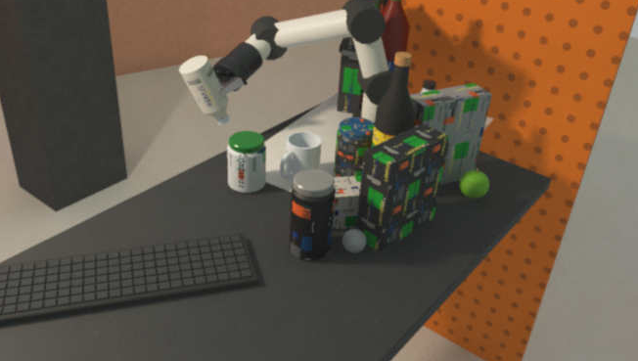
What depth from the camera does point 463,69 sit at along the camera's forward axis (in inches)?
68.16

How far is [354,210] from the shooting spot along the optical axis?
1178 mm

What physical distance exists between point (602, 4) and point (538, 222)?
2.050 feet

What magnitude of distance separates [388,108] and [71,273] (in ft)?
2.067

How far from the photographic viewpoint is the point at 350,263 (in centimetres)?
111.2

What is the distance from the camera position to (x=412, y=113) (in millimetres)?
1199

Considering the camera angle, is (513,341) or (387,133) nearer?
(387,133)

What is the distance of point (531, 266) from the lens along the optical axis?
1.848 metres

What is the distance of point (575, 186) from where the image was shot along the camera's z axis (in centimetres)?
166.1

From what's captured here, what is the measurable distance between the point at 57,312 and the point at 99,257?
0.415ft

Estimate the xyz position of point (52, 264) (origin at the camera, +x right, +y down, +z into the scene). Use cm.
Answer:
(-44.0, 13.9, 103.8)

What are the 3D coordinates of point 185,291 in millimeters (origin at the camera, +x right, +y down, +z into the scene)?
(-214, 177, 1011)

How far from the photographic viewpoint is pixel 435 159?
3.750 ft

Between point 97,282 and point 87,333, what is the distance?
94 millimetres

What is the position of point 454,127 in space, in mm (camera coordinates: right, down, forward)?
(277, -108, 1277)

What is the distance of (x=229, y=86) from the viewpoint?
54.31 inches

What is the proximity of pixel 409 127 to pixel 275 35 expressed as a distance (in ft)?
1.462

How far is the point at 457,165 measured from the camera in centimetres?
134.3

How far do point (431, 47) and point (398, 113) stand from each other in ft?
2.149
